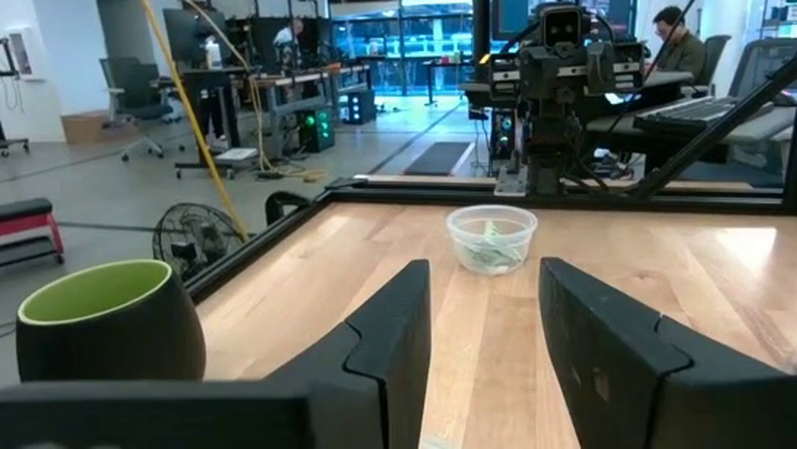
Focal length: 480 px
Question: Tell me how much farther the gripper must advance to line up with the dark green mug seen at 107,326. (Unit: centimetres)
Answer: Something like 13.9 cm.

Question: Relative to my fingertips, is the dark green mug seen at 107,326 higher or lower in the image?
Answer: In the image, the dark green mug seen at 107,326 appears lower than the fingertips.

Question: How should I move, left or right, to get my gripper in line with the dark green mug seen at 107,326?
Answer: Left, as far as I can tell.

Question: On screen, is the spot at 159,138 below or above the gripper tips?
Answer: In the photo, the spot at 159,138 is above the gripper tips.

